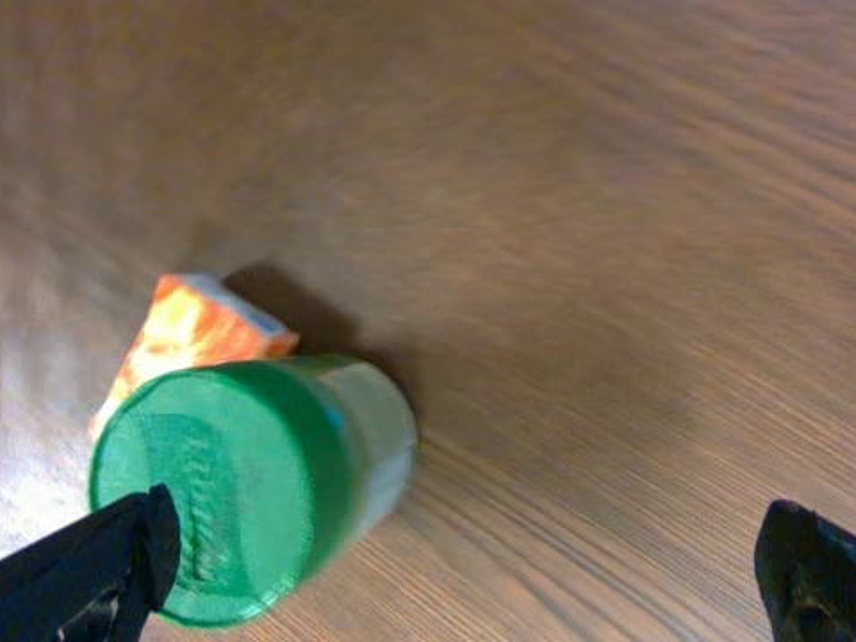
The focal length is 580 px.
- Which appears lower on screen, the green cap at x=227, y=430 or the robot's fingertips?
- The robot's fingertips are lower in the 2D image.
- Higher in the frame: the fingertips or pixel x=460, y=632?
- The fingertips are higher in the frame.
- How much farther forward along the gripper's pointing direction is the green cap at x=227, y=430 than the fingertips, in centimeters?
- Looks like 4.6 cm.
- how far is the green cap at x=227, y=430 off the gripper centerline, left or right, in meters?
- 0.056 m left, more or less.
